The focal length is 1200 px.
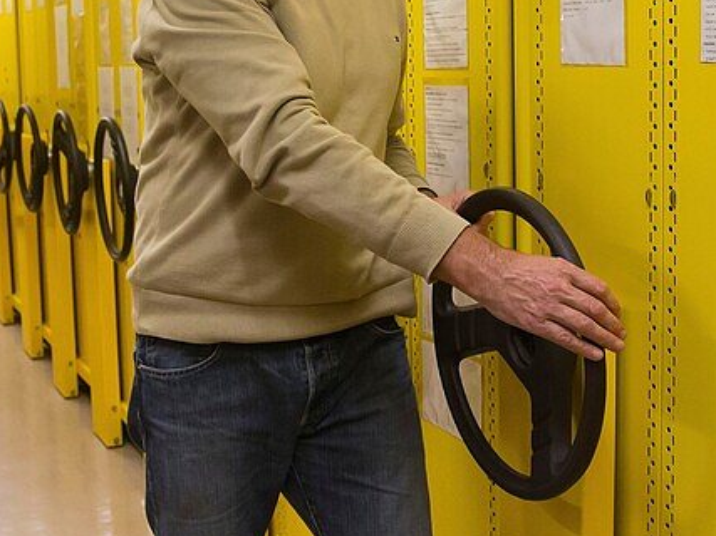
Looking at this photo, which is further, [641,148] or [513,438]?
[513,438]

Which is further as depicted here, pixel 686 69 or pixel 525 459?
pixel 525 459

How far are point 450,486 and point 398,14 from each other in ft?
2.98

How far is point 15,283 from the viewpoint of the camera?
625cm

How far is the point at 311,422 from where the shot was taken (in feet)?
5.96

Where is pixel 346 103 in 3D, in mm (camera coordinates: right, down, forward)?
(-16, -240, 1737)

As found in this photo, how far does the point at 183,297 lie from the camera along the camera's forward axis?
1746 millimetres

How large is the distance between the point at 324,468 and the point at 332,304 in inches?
10.4

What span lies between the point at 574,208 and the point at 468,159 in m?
0.31

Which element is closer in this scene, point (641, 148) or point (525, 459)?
point (641, 148)

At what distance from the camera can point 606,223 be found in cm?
173

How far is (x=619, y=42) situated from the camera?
1.64 m

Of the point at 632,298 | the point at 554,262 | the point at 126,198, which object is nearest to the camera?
the point at 554,262

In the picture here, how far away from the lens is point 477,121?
6.63 feet

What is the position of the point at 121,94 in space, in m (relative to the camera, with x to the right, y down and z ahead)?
(-0.74, -0.55, 3.84)

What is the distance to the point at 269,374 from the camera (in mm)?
1748

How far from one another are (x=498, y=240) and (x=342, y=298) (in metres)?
0.36

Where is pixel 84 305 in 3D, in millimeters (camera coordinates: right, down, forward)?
(-1043, 139, 4734)

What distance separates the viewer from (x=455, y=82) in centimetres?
208

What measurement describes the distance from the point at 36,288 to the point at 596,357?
4541mm

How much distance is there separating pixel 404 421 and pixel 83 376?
3288 millimetres

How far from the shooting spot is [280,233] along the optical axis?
1712mm

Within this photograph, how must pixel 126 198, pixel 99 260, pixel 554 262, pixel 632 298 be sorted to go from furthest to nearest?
pixel 99 260, pixel 126 198, pixel 632 298, pixel 554 262
